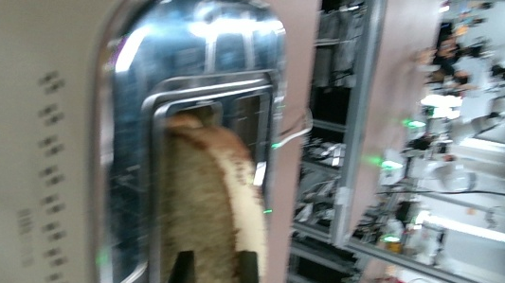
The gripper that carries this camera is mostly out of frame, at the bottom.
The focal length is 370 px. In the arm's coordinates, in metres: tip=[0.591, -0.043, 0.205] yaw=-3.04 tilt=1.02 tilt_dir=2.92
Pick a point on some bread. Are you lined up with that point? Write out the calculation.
Bread: at (211, 216)
Going straight down, the gripper lands at: (217, 271)
Offset right in the picture ≈ 0.007 m
Offset up in the picture ≈ 0.022 m
Picture right, in the arm's axes = (cos(yaw), sin(yaw)) = (cos(-3.04), sin(-3.04)) = (-0.995, -0.101)
Picture up, in the arm's axes = (-sin(yaw), cos(yaw)) = (0.101, -0.995)
Move = offset right × picture right + offset up × picture up = 0.007 × (-0.995, -0.101) + 0.022 × (0.101, -0.995) = (-0.005, -0.023) m
Target = tip + move = (0.591, -0.043) + (-0.005, -0.023) = (0.586, -0.066) m
Length of the move = √((-0.005)² + (-0.023)²) = 0.024 m
Lined up (within 0.02 m)? 0.024 ≥ 0.02, so no
